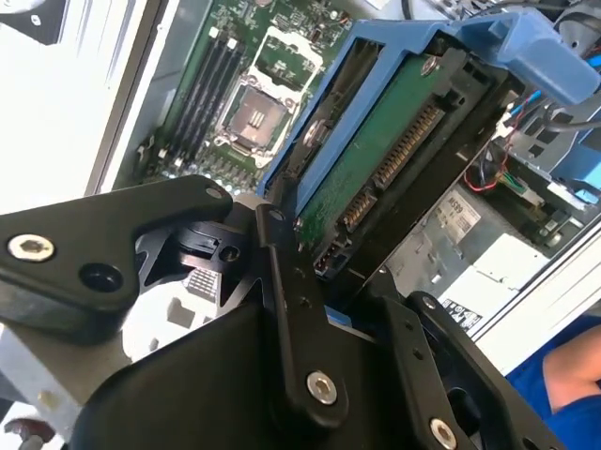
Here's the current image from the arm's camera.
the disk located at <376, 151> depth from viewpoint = 0.111 m
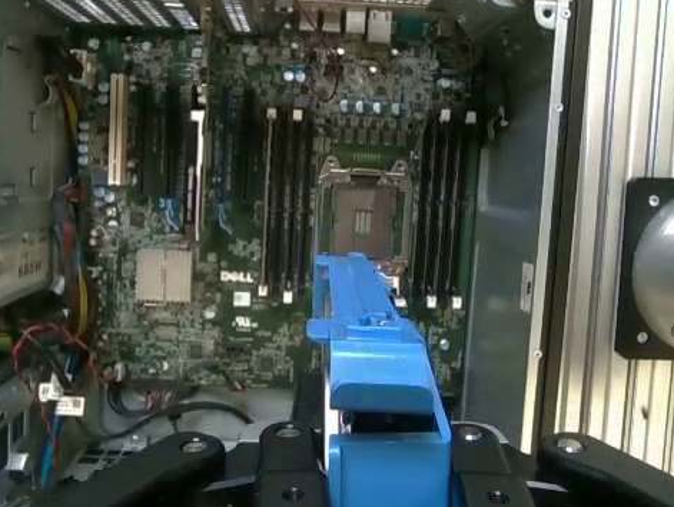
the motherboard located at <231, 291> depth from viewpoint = 0.469 m
